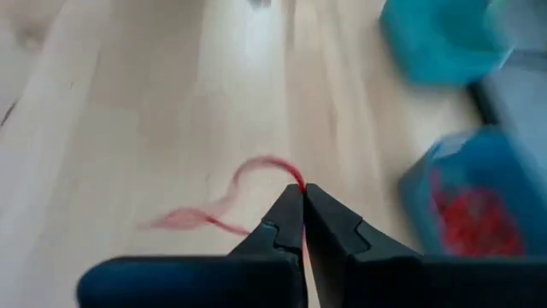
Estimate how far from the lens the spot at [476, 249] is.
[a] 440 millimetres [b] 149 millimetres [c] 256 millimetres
[c]
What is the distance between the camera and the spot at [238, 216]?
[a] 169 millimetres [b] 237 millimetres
[b]
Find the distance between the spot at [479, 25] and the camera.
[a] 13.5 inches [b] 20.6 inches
[a]
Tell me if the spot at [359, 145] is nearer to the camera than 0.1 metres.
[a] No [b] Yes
[a]
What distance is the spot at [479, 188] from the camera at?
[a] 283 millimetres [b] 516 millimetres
[a]
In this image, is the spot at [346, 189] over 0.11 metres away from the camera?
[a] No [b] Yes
[b]
